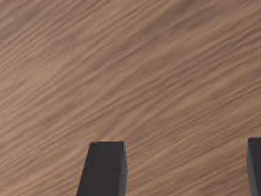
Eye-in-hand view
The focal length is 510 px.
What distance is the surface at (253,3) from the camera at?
370 mm
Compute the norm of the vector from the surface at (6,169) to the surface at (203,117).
197 mm
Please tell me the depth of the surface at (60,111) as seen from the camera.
448 mm
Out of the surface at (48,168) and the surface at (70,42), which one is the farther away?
The surface at (48,168)
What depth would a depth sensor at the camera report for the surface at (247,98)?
414 mm
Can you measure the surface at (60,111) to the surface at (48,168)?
68 mm
